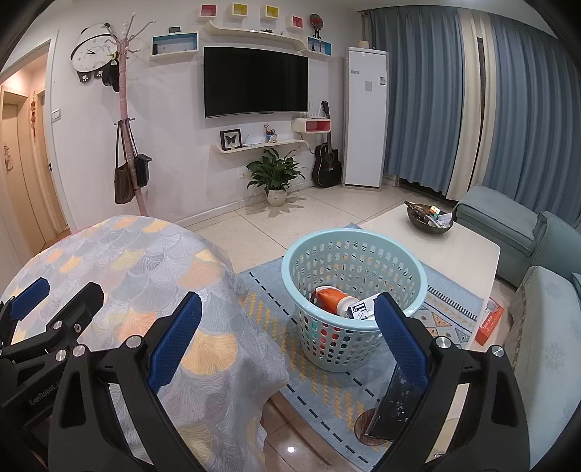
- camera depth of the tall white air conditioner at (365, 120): 2.15 meters
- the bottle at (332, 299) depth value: 0.45 meters
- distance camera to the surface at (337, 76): 2.13 meters
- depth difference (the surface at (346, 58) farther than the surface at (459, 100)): 0.37 meters
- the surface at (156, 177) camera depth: 1.50 meters
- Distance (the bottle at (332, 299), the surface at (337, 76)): 2.69 meters
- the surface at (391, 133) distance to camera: 2.32 meters
